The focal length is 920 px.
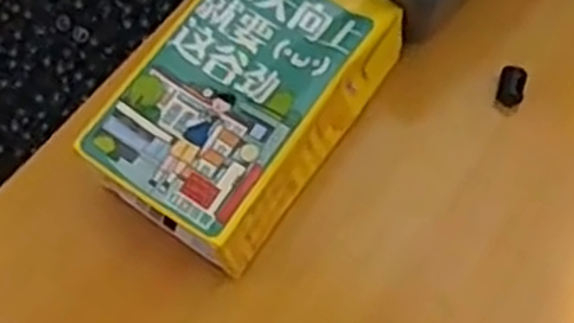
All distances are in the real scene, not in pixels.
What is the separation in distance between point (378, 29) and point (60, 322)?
151mm

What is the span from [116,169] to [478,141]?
0.438 ft

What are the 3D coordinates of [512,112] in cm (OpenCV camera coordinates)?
(8.6, -1.9, 34.5)

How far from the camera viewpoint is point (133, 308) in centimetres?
32.9

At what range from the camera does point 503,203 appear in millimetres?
334

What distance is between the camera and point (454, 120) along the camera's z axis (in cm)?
34.4

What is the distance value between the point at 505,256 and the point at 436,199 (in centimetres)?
3.2

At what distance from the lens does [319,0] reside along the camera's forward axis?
322 millimetres

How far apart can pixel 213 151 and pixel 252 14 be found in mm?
54

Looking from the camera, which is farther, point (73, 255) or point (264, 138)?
point (73, 255)

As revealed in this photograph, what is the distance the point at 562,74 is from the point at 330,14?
0.318ft

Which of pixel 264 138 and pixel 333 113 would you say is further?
pixel 333 113

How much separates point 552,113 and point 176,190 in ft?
0.480

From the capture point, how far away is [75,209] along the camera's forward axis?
33.9 cm

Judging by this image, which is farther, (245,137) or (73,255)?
(73,255)

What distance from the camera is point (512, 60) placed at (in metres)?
0.351

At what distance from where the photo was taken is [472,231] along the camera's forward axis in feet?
1.085

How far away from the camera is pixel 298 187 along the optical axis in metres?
0.335

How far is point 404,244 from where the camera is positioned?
1.086 ft

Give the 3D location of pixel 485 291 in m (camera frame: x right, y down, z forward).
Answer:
(0.070, 0.046, 0.324)

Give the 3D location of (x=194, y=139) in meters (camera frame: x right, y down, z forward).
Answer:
(-0.030, -0.007, 0.304)
